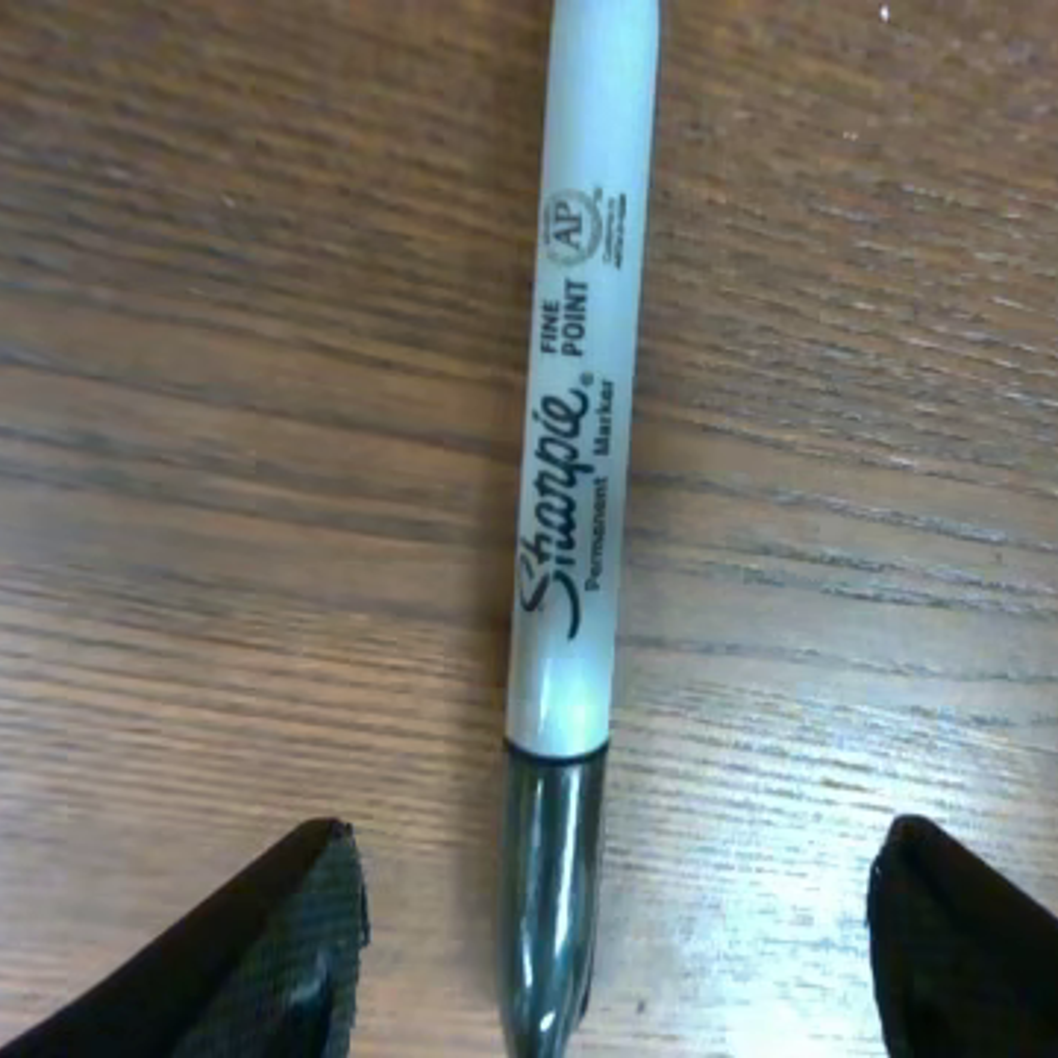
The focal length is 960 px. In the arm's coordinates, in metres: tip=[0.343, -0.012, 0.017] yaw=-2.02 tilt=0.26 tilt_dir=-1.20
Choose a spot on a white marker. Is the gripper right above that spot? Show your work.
White marker: pixel (603, 63)
Spot straight below the gripper: (598, 777)
Offset right in the picture ≈ 0.001 m
Offset up in the picture ≈ 0.077 m
Picture right, in the arm's axes = (cos(yaw), sin(yaw)) = (cos(-2.02), sin(-2.02)) = (-0.434, -0.901)
Picture up, in the arm's axes = (-sin(yaw), cos(yaw)) = (0.901, -0.434)
Move = offset right * picture right + offset up * picture up = 0.001 * (-0.434, -0.901) + 0.077 * (0.901, -0.434) = (0.069, -0.034) m
Target = tip + move = (0.343, -0.012) + (0.069, -0.034) = (0.412, -0.046) m
Length of the move = sqrt(0.069^2 + (-0.034)^2) = 0.077 m
Lined up (within 0.02 m)? 0.077 >= 0.02, so no
